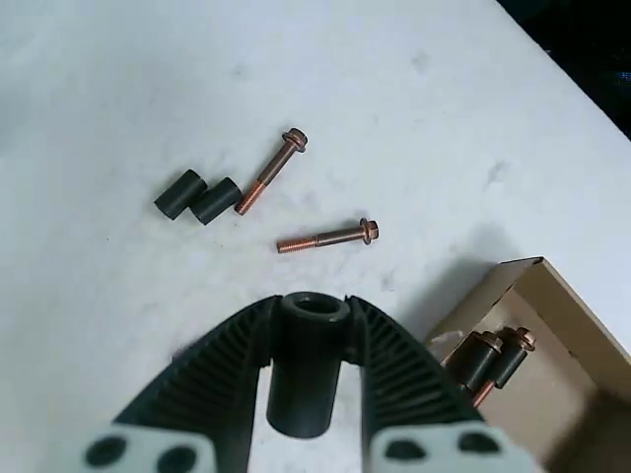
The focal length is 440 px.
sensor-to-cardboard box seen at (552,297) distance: 324 mm.
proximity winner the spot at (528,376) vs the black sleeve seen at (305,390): The black sleeve seen at (305,390).
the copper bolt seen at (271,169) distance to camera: 312 mm.
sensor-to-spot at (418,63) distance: 359 mm.
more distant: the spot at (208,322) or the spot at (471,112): The spot at (471,112).
